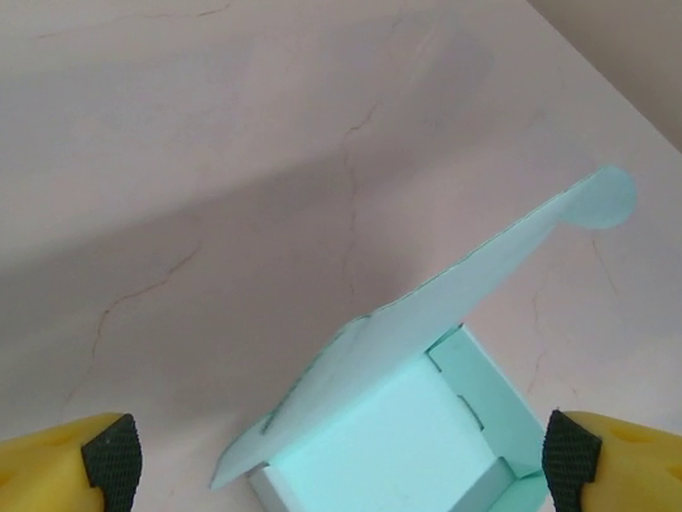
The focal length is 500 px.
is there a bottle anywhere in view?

no, there's no bottle in view.

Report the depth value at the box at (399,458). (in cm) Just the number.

29.9

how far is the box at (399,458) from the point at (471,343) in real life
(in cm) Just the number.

8.4

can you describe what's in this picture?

an open, pale teal cardboard box with its lid up sits on a light surface with thin reddish-brown veins, like marble. two yellow gripper fingers with dark textured pads come in from the bottom left and bottom right corners. a soft shadow stretches across the surface behind the box.

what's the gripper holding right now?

nothing that i can see

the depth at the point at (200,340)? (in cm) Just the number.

29.1

